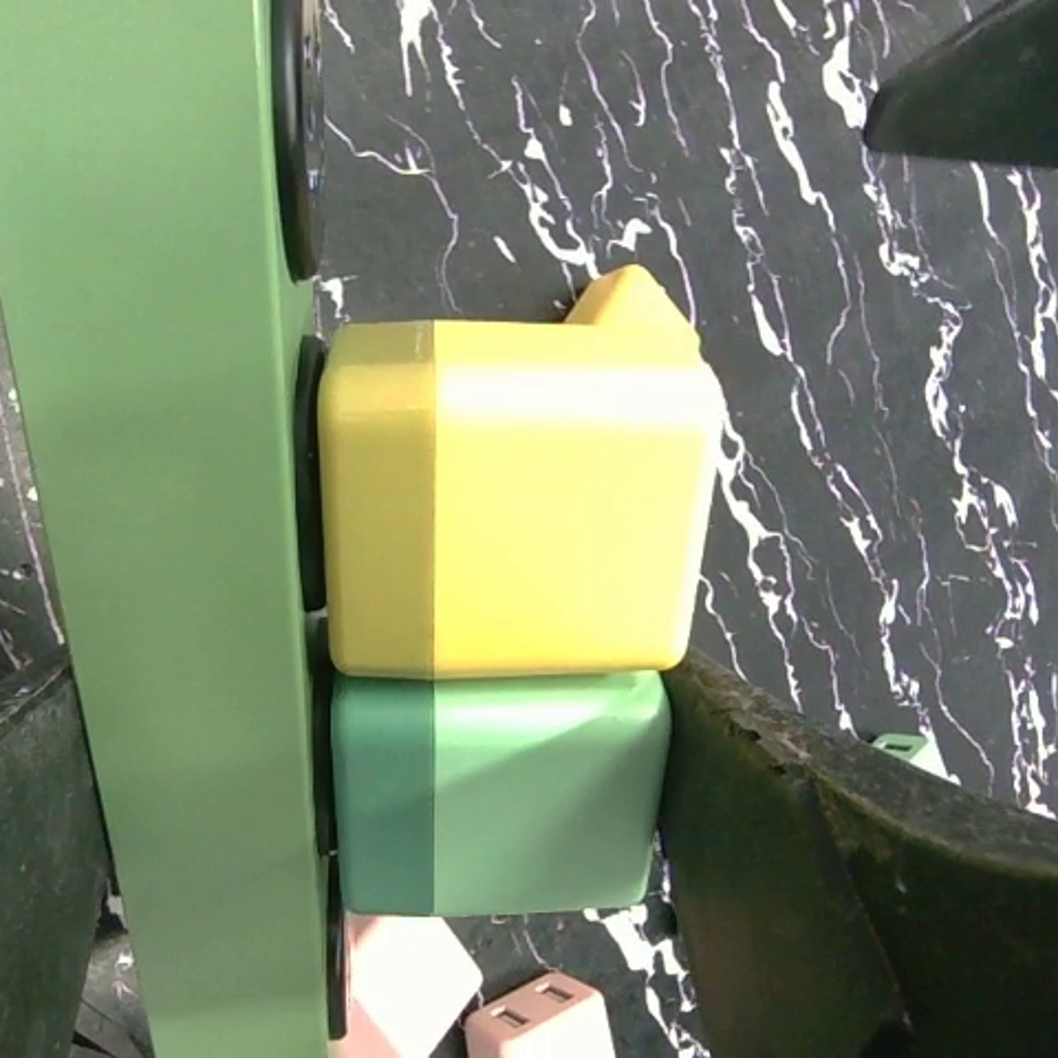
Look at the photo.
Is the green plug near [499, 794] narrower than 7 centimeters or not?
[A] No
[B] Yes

B

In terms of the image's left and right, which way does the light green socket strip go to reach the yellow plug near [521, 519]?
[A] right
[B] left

A

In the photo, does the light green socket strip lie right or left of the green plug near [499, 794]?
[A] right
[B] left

B

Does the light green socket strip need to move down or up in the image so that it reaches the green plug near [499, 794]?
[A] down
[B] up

A

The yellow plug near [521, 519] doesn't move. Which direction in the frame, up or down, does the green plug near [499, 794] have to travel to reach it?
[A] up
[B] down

A

